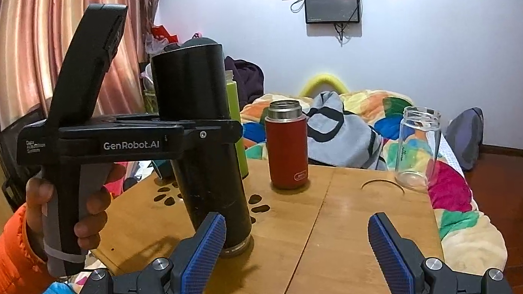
**How far off is the wooden table at x=337, y=247 from whoever took this picture? I need it in millimeters.**
244 mm

**Determine whether the red flask at x=286, y=144 is narrower than 150 mm. Return a boolean.**
true

**What distance separates the red flask at x=286, y=144 from the camera? I need it in millimeters.**
329 mm

**The red flask at x=286, y=144 — real length? I need it in millimeters.**
135 mm

**Compute the depth of the colourful quilt at x=376, y=117 in camera coordinates. I need it in millimeters.**
891 mm

